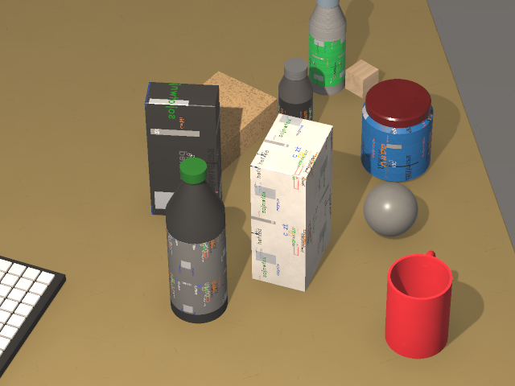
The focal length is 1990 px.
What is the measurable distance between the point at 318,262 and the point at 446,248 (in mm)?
159

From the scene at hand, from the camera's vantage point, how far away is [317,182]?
2.303 meters

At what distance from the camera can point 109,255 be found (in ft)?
7.940

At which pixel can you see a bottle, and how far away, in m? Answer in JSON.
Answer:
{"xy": [296, 90], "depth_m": 2.513}

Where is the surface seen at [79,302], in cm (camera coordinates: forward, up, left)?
(236.1, -13.0, 21.1)

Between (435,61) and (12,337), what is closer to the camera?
(12,337)

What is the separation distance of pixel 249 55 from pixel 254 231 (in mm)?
438

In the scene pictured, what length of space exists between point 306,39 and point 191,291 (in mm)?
557

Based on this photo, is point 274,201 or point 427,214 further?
point 427,214

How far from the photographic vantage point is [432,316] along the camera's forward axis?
7.366 feet

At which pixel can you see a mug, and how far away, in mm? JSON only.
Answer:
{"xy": [418, 305], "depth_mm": 2230}

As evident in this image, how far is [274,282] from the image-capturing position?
2378 millimetres

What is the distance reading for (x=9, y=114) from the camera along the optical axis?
8.589 ft

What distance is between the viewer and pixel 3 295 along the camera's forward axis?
234.8cm

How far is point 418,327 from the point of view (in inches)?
88.74

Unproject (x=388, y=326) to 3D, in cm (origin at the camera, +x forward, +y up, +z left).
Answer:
(228.8, -15.4, -15.0)

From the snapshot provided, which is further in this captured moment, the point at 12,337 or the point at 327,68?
the point at 327,68

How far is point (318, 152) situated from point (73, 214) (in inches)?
14.35

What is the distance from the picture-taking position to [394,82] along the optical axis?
98.16 inches
